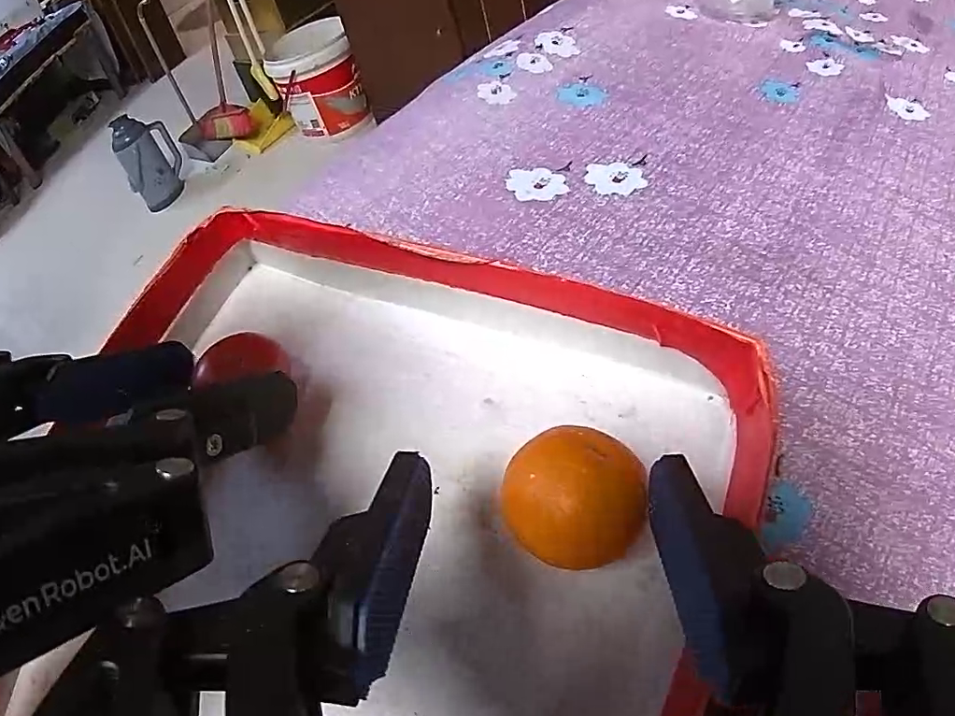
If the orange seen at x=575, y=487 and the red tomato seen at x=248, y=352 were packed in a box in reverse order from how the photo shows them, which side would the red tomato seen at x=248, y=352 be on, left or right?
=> Right.
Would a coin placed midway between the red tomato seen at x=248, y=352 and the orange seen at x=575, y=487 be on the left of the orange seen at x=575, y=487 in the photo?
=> Yes.
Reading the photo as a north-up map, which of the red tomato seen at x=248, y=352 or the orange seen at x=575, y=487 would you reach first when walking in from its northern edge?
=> The red tomato.
